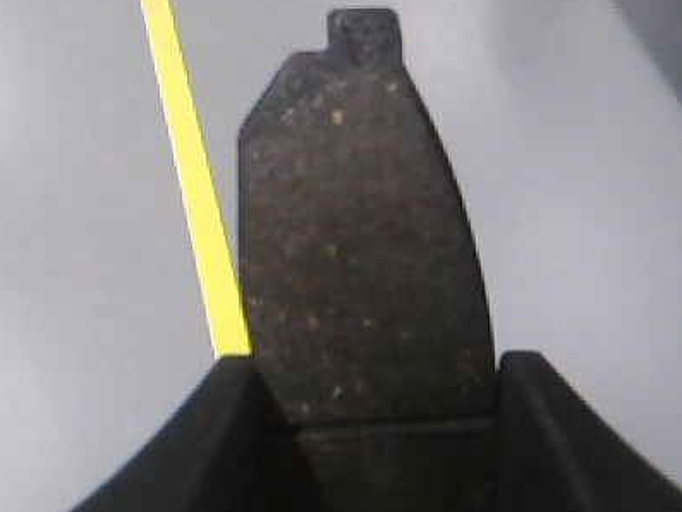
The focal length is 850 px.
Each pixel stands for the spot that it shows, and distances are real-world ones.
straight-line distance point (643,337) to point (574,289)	13cm
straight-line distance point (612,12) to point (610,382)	93cm
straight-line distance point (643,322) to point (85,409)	88cm
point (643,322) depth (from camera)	140cm
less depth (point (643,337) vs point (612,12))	Point (643,337)
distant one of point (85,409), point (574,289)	Point (574,289)
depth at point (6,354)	125cm
